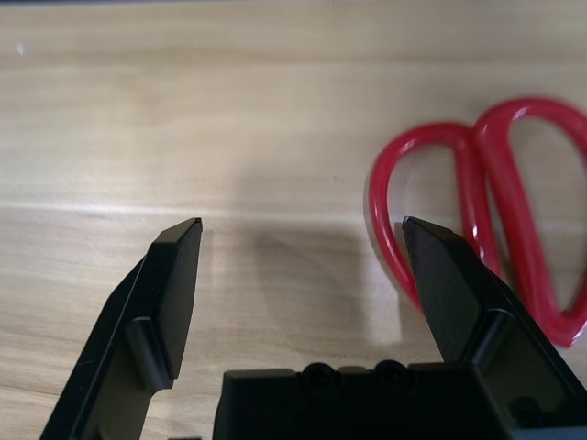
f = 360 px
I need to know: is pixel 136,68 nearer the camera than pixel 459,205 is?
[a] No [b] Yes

a

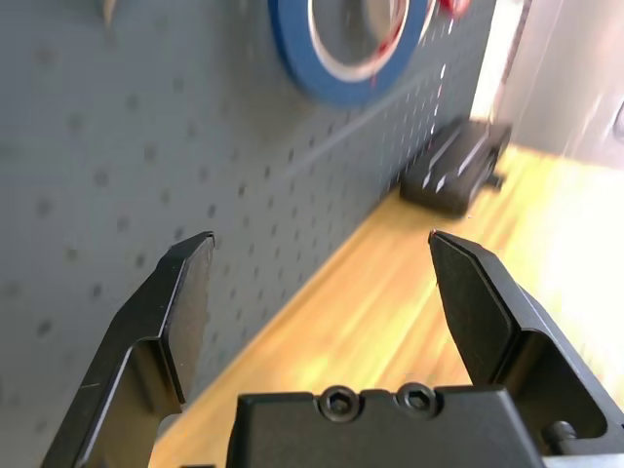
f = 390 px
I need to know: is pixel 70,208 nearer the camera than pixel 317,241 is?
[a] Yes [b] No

a

